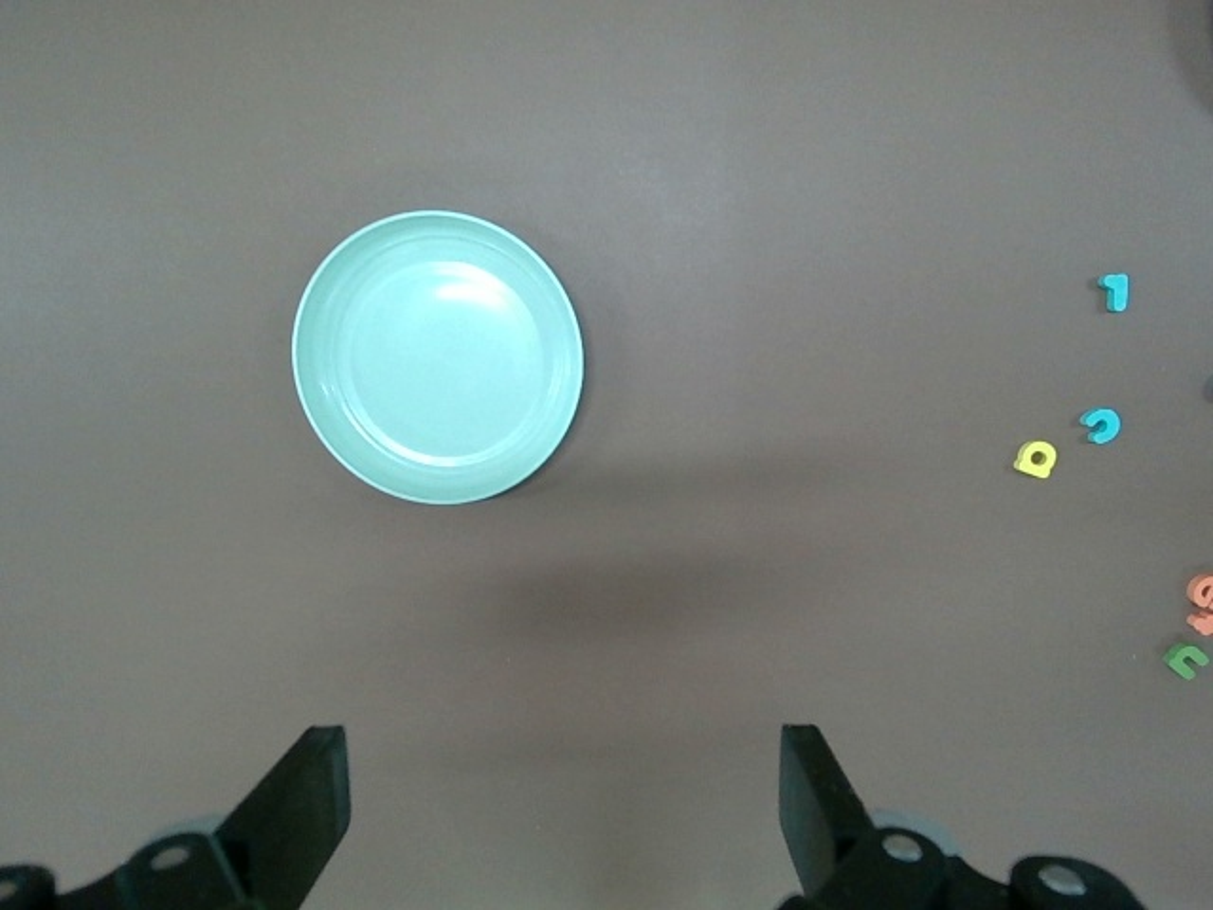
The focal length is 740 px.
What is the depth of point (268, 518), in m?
0.544
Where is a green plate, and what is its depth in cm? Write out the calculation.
Location: (438, 357)
Edge pixels: (332, 251), (543, 463)
Size in pixels = sqrt((543 - 332)**2 + (463 - 251)**2) = 299 px
True size ~ 20.0 cm
Distance from the camera = focal length * true size / size in pixels = 740 * 20.0 / 299 = 49.5 cm
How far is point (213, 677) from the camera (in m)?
0.568
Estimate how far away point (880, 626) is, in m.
0.557
